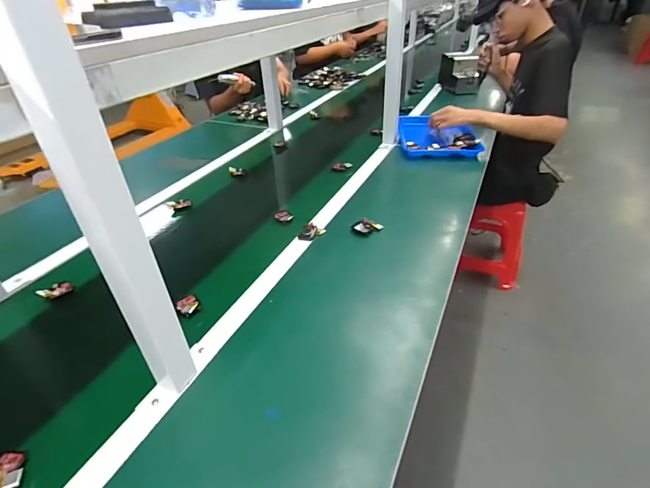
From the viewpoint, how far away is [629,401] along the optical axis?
1.195 meters

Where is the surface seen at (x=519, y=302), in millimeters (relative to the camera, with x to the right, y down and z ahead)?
(790, 236, 1511)

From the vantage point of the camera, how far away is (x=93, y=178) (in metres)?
0.351

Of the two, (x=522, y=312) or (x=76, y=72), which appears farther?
(x=522, y=312)

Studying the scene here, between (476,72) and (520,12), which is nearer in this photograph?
(520,12)

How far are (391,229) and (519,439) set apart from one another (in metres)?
1.000

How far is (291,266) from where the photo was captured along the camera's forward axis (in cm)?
72.8

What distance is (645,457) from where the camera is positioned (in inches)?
46.42

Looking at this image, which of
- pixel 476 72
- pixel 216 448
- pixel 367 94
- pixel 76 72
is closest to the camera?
pixel 76 72

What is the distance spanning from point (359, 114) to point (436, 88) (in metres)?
0.866

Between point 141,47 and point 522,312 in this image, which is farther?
point 522,312

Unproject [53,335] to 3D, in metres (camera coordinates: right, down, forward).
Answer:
(-0.542, 0.182, 0.781)

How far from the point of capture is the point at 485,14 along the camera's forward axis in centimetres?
118.7

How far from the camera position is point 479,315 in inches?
56.08

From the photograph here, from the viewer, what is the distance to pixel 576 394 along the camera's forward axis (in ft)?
4.339

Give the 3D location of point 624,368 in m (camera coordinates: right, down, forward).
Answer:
(0.989, 0.409, 1.220)

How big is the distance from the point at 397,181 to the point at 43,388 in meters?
1.024

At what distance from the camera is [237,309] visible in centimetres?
64.6

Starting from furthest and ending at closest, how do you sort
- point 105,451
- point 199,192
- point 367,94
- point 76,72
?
point 367,94, point 199,192, point 105,451, point 76,72

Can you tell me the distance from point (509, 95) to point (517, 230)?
48.2 cm

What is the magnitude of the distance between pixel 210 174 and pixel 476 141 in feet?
2.512

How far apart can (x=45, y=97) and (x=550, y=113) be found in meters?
1.216

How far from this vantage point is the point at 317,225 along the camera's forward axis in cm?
82.7
